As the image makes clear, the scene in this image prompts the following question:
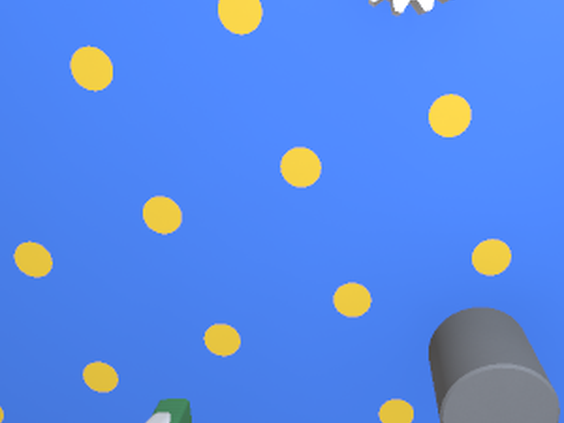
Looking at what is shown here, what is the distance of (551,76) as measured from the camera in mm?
139

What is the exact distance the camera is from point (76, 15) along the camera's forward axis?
0.509ft

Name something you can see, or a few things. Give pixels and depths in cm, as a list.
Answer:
- cylinder (491, 388): 13.2 cm

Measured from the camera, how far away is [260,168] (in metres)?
0.16

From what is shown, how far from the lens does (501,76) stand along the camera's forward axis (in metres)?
0.14

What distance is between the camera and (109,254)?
0.17 m

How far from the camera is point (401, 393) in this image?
173mm

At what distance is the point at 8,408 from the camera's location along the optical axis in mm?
197

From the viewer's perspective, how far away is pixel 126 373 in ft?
0.61
